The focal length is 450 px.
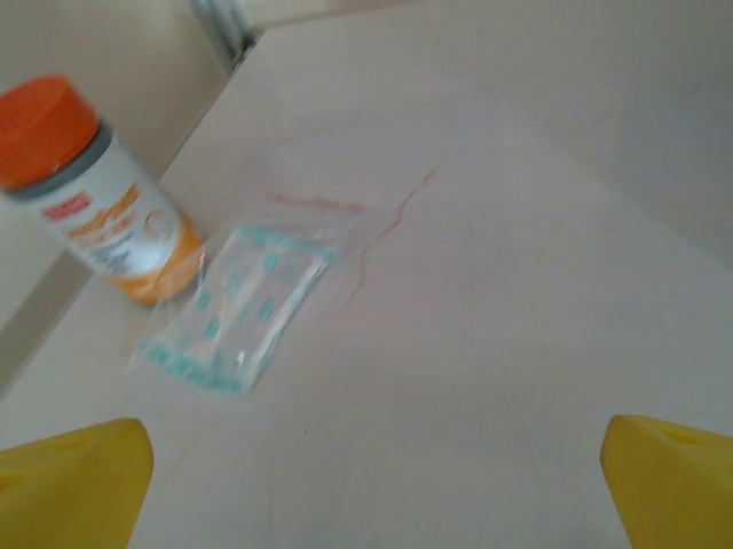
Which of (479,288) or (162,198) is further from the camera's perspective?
(162,198)

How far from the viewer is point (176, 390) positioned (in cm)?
21.1

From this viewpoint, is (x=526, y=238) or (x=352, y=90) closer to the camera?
(x=526, y=238)

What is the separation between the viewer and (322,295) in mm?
220

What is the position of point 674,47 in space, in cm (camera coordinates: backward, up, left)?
(-25.7, 13.1, -17.7)

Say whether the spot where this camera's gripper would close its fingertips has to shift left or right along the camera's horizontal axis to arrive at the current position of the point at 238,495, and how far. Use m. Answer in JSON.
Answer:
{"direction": "left", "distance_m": 0.051}

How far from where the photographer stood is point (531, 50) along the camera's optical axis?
296 mm

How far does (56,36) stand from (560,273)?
0.39 metres

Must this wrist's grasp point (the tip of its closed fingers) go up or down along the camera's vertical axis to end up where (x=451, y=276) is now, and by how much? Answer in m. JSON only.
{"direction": "up", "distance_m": 0.034}

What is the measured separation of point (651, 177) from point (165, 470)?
25.1cm

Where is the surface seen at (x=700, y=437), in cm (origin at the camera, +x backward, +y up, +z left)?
(-7.8, -2.9, -5.8)

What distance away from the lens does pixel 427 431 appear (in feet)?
0.55

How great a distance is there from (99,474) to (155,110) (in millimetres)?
413

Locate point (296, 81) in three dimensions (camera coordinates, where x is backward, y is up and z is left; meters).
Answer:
(-0.366, 0.157, 0.058)

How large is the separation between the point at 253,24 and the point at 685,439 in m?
0.54

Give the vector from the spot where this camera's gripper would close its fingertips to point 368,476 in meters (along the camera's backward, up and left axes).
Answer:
(-0.069, -0.039, 0.001)

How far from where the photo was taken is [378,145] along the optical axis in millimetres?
281

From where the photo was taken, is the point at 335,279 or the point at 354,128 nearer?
the point at 335,279

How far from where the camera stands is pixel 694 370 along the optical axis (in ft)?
0.50

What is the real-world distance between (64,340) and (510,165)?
0.878 feet

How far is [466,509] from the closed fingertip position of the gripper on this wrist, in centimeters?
7.5

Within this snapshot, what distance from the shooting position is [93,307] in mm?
267

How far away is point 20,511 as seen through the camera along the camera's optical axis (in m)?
0.06

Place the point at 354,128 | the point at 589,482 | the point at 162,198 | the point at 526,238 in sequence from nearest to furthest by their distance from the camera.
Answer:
the point at 589,482, the point at 526,238, the point at 162,198, the point at 354,128

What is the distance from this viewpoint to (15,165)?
0.17 m

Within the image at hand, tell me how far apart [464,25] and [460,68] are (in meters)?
0.06

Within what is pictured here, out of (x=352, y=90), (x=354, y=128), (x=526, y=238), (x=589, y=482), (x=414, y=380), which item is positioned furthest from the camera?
(x=352, y=90)
